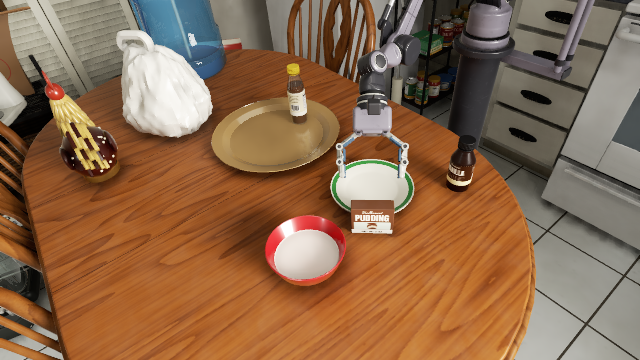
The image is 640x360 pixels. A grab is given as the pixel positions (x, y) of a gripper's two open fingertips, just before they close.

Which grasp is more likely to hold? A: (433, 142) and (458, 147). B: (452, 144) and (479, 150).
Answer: B

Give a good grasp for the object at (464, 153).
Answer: [[451, 150], [478, 155]]

